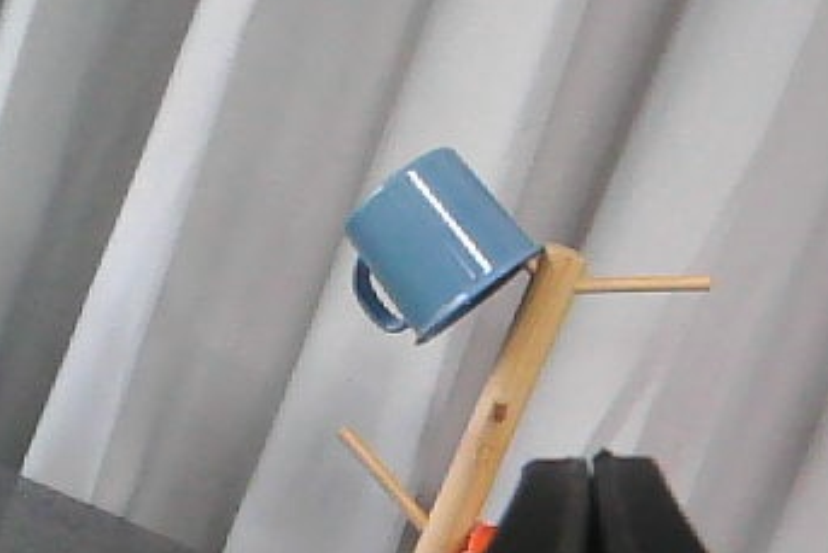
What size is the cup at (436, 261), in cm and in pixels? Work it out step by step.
Actual size ~ 6.8 cm
Edges: (376, 191), (474, 305)
Apparent size = sqrt((474 - 376)**2 + (305 - 191)**2) = 150 px
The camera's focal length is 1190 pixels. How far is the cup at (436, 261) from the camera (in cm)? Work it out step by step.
Depth = focal length * actual size / apparent size = 1190 * 6.8 / 150 = 53.9 cm
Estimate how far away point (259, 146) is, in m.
0.710
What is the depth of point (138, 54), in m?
0.736
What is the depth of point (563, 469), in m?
0.108
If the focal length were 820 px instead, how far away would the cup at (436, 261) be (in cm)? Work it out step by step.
Depth = focal length * actual size / apparent size = 820 * 6.8 / 150 = 37.2 cm
